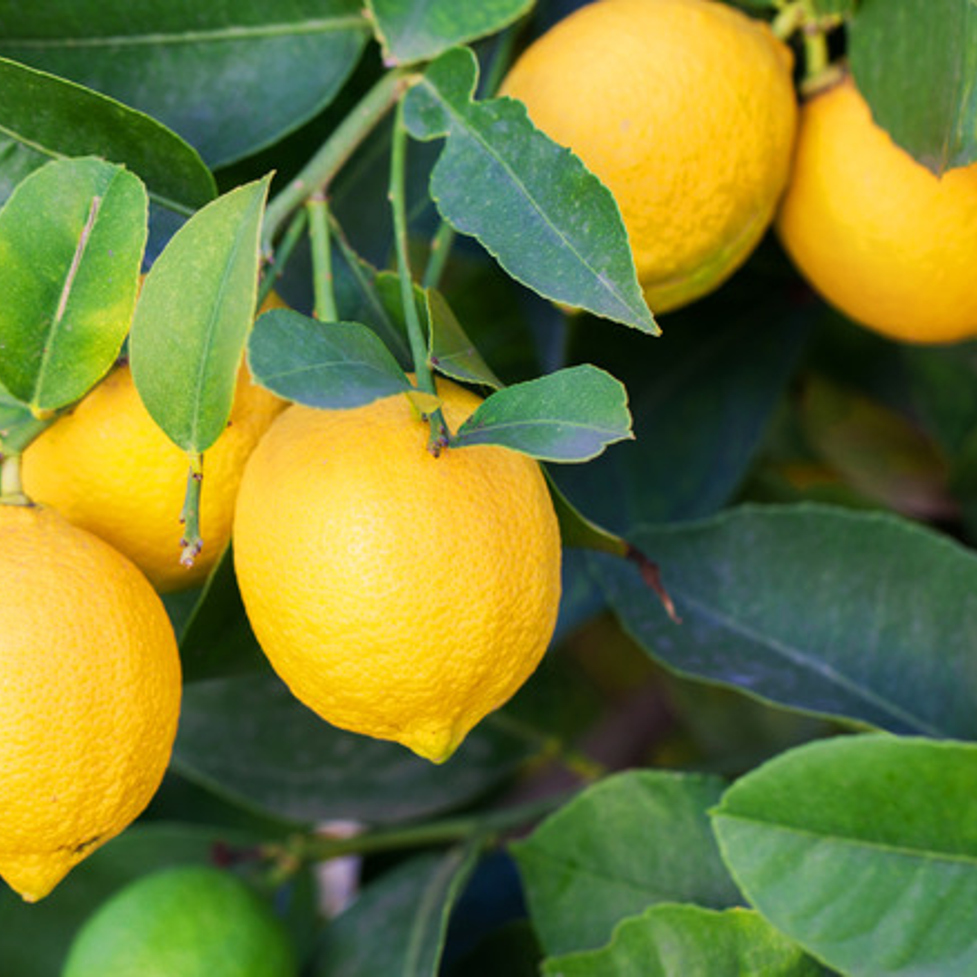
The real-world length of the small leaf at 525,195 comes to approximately 0.07 metres.
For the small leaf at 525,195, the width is 0.03 metres.
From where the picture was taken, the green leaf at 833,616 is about 0.59 metres away.
